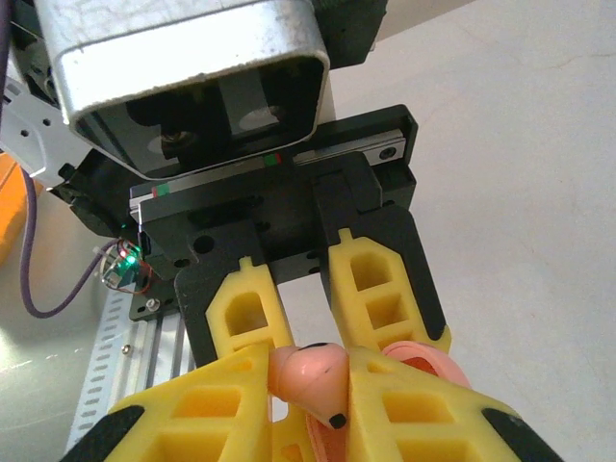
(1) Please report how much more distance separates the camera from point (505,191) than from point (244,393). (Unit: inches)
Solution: 10.0
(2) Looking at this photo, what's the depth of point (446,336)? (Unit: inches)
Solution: 4.0
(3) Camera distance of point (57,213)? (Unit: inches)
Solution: 23.9
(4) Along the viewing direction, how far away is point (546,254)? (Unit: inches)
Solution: 11.0
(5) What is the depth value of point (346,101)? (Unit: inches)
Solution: 18.8
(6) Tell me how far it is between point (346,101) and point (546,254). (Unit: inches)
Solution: 11.7
